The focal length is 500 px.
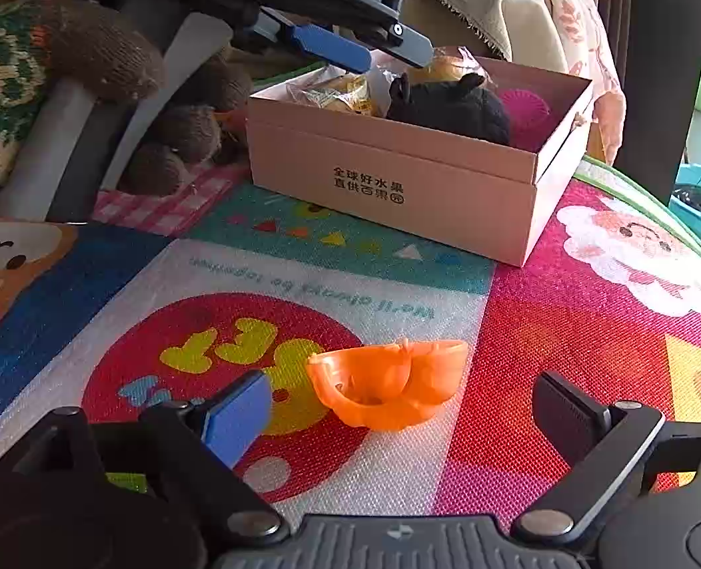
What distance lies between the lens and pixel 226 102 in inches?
8.50

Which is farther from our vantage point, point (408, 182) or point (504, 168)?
point (408, 182)

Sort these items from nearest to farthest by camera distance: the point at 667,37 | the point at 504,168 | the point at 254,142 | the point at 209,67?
the point at 209,67 → the point at 504,168 → the point at 254,142 → the point at 667,37

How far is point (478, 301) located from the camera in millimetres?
238

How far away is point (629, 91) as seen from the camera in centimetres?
85.0

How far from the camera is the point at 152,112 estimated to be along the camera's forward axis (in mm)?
193

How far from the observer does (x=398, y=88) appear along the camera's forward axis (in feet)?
1.007

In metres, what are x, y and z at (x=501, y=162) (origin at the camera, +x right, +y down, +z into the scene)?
(0.074, -0.061, 0.232)

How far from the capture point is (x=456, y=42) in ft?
1.572

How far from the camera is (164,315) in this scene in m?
0.242

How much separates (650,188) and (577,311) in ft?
3.280

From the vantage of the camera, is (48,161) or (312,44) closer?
(48,161)

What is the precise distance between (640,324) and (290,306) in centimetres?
17.6

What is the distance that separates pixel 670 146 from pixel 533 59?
28.31 inches

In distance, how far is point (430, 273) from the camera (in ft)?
0.853

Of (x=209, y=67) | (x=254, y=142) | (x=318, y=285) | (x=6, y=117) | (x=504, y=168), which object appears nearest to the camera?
(x=6, y=117)

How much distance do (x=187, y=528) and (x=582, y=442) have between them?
81 mm

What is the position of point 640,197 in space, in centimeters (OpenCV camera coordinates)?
(22.7, -6.8, 34.0)

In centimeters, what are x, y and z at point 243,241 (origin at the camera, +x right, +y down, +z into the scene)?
(-6.4, -2.5, 29.3)

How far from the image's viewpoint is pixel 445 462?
0.553ft

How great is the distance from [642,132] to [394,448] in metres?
1.036

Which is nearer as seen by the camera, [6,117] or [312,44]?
[6,117]

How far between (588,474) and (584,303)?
0.607ft
